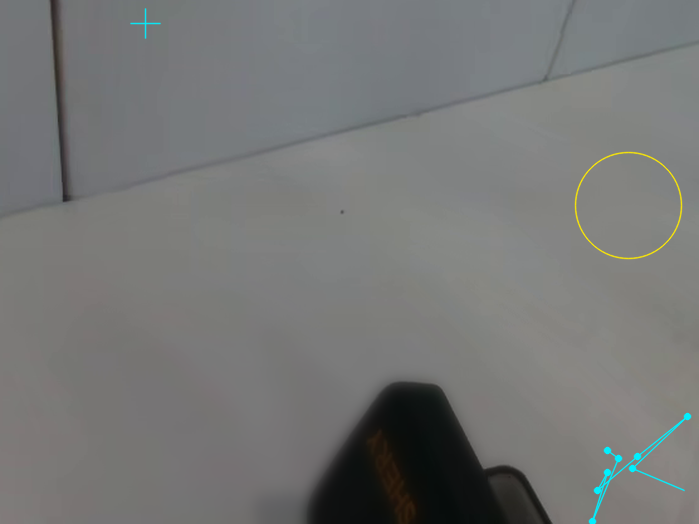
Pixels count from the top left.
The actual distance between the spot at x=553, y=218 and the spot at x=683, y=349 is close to 11.2cm.
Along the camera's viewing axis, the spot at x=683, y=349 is 38.9cm out.
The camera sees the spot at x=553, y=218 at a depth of 46.6cm.
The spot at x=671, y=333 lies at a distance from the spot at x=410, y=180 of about 16.9cm.
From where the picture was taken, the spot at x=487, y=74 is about 57.1cm away.
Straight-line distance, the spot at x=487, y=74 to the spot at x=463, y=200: 15.1cm.
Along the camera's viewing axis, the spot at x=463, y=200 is 46.4cm out.
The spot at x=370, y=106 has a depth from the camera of 50.2cm.
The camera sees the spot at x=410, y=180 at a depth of 47.1cm.
